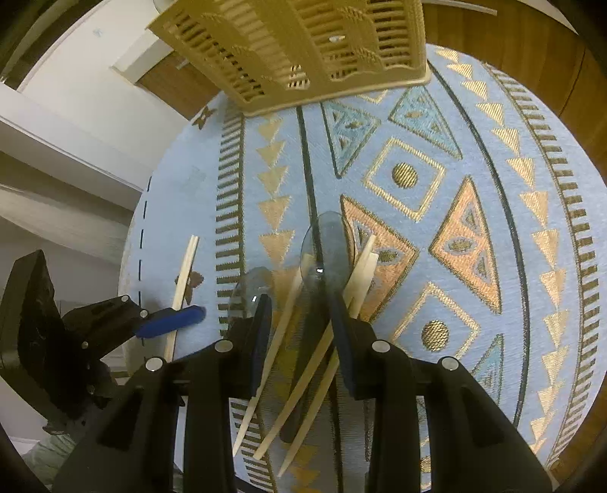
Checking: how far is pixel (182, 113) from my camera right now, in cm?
Approximately 53.8 cm
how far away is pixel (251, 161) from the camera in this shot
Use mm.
Approximately 196 mm
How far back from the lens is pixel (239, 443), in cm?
Approximately 14.5 cm
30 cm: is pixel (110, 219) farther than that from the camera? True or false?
True
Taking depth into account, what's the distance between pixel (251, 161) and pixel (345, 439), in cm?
Approximately 23.5 cm
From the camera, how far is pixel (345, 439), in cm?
Approximately 11.9 cm
